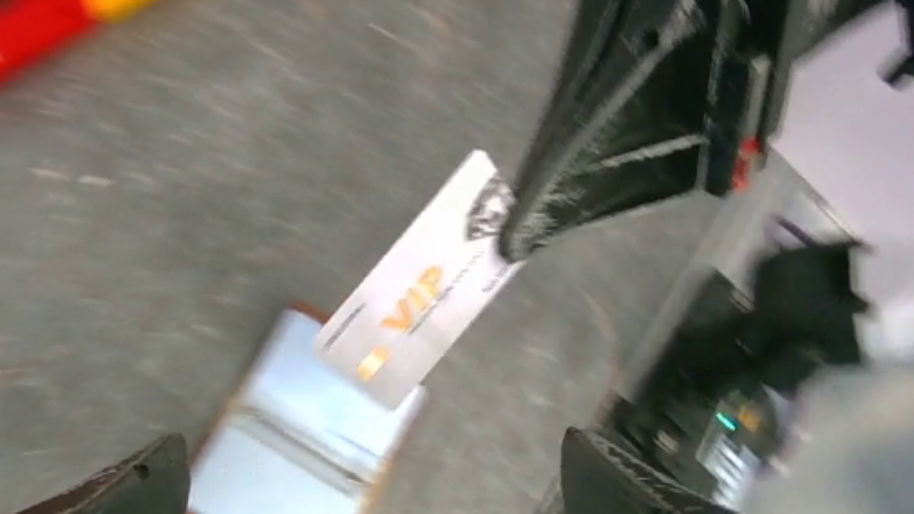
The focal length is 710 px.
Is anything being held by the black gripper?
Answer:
Yes, a card.
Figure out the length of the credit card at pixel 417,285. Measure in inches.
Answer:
3.3 inches.
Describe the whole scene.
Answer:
A worn black gripper finger reaches in from the top and holds a pale card with gold lettering above a grey, mottled surface. Below the card is a light blue and white object with brownish edges, and a red and yellow object sits in the top left corner. On the right there are blurry black items, one with a small green light, next to pale shapes.
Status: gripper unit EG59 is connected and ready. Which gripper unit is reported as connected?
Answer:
The connected gripper unit is EG59.
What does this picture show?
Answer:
It shows a robot or hand-held gripper holding a pale card marked VIP over a grey surface with a few blurry objects around it.
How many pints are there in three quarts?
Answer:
There are six pints in three quarts.
